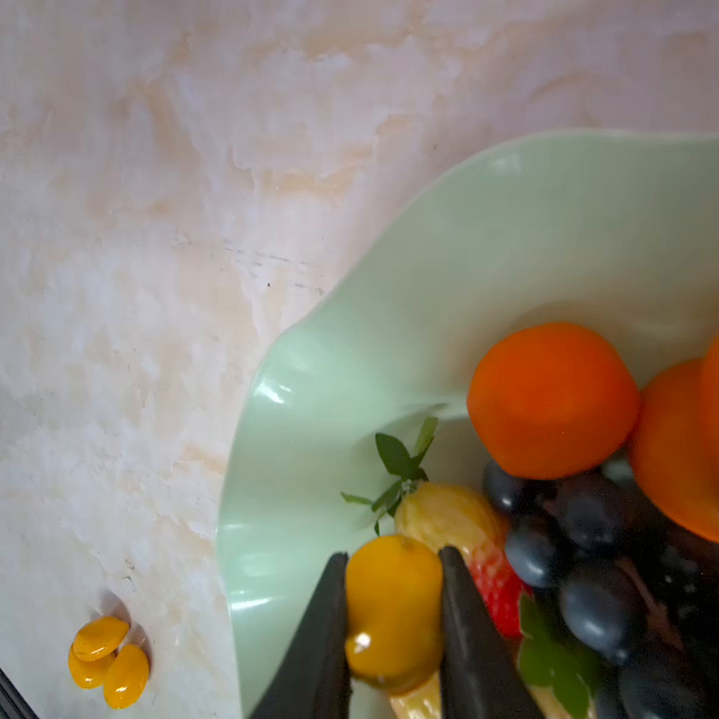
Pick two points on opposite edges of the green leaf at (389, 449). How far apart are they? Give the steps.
Physical size: about 1.6 cm
Edges: (379, 433), (408, 476)
Apparent size = sqrt((408 - 379)^2 + (476 - 433)^2) = 52 px
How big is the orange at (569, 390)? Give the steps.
Physical size: about 3.8 cm
Edges: (483, 442), (621, 360)
Apparent size = sqrt((621 - 483)^2 + (442 - 360)^2) = 161 px
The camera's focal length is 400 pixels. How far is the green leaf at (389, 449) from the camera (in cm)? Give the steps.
Distance = focal length * physical size / apparent size = 400 * 1.6 / 52 = 12.3 cm
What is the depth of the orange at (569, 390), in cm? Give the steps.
Distance = focal length * physical size / apparent size = 400 * 3.8 / 161 = 9.4 cm
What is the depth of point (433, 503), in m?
0.12
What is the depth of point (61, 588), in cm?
33.4
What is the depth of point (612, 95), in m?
0.12
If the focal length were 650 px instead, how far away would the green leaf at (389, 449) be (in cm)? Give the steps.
Distance = focal length * physical size / apparent size = 650 * 1.6 / 52 = 20.0 cm
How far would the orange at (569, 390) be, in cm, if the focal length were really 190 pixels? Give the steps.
Distance = focal length * physical size / apparent size = 190 * 3.8 / 161 = 4.5 cm
